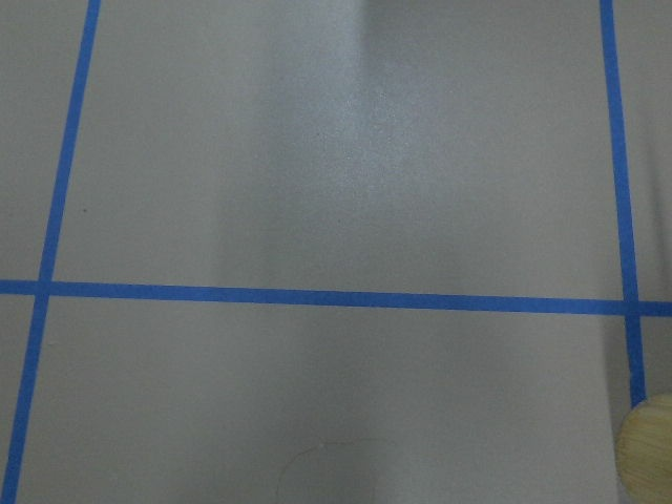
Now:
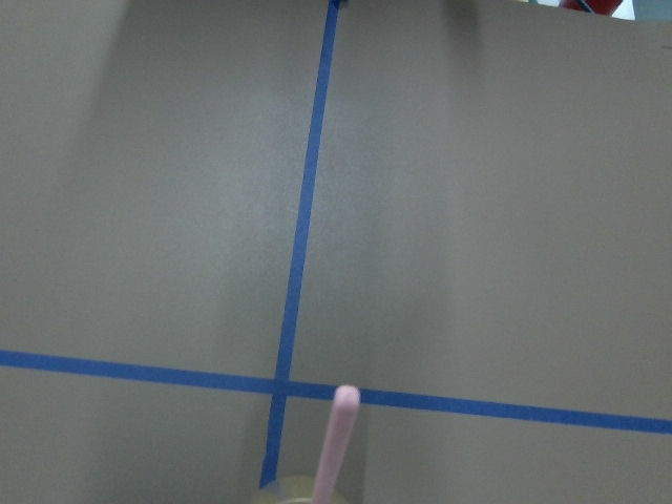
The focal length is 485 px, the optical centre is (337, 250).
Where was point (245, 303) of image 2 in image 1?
[575, 225]
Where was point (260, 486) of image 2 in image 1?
[632, 406]
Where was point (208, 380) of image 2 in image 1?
[555, 307]
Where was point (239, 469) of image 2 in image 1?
[607, 392]
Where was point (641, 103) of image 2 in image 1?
out of view
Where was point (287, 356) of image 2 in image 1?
[631, 276]
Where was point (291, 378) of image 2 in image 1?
[640, 299]
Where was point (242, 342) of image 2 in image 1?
[581, 266]
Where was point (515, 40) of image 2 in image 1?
out of view
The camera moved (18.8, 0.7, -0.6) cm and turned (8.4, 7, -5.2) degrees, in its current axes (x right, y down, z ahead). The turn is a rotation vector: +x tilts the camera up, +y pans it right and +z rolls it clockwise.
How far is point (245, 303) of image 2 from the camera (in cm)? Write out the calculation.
Match in image 1: (575, 225)
Lens distortion: small
With the camera's turn undone = (575, 225) rotated by (-8.4, -7, 5.2) degrees = (505, 314)
Disparity in x = 505 - 245 = 260 px
Pixels from centre = 505 - 337 = 168 px
Depth = (focal length * move right - pixels from centre * move ahead) / disparity = (485 * 18.8 - 168 * (-0.6)) / 260 = (9118 - (-100.8)) / 260 = 9218.8 / 260 = 35.5 cm
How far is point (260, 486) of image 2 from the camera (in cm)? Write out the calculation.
Match in image 1: (632, 406)
Lens distortion: small
With the camera's turn undone = (632, 406) rotated by (-8.4, -7, 5.2) degrees = (553, 500)
Disparity in x = 553 - 260 = 293 px
Pixels from centre = 553 - 337 = 216 px
Depth = (focal length * move right - pixels from centre * move ahead) / disparity = (485 * 18.8 - 216 * (-0.6)) / 293 = (9118 - (-129.6)) / 293 = 9247.6 / 293 = 31.6 cm
